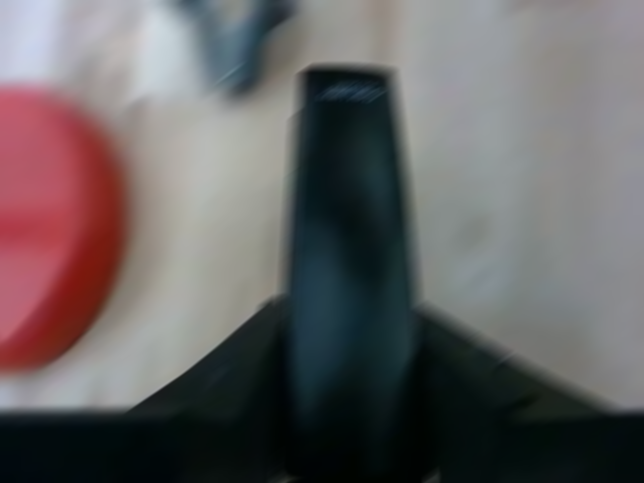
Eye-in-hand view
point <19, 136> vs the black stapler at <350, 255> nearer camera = the black stapler at <350, 255>
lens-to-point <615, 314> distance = 147 mm
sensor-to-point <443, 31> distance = 181 mm
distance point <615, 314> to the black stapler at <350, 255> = 107 mm
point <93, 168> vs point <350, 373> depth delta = 108 mm
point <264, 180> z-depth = 189 mm
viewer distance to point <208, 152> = 198 mm
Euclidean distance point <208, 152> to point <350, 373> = 145 mm
